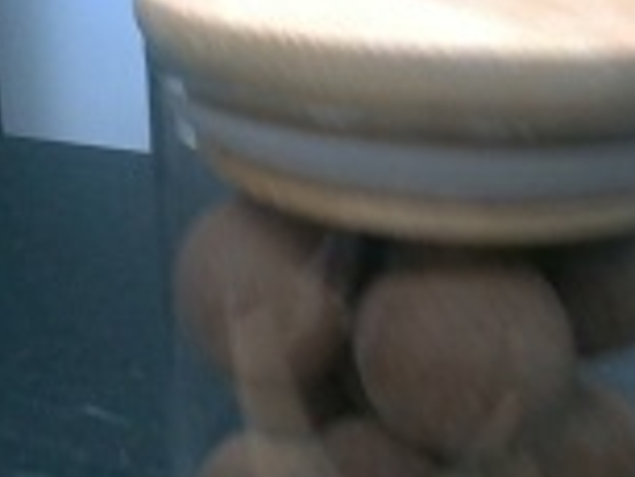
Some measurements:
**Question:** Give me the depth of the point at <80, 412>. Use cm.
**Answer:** Depth: 19.0 cm.

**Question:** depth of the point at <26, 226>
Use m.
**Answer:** It's about 0.269 m away.

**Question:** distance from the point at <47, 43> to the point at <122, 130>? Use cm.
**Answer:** About 21.2 cm apart.

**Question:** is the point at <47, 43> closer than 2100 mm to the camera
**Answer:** Yes

